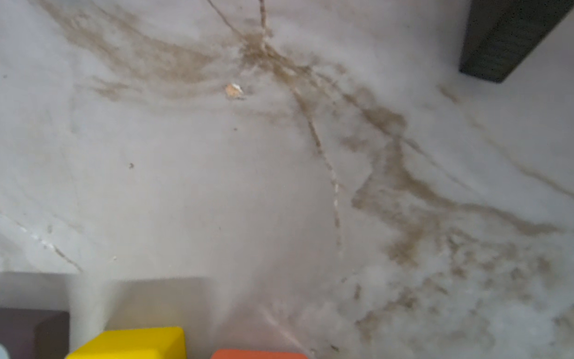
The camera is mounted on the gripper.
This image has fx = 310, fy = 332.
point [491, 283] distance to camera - 0.100 m
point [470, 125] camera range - 0.104 m
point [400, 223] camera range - 0.101 m
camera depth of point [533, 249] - 0.101 m
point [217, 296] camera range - 0.098 m
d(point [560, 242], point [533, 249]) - 0.008 m
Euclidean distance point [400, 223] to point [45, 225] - 0.119 m
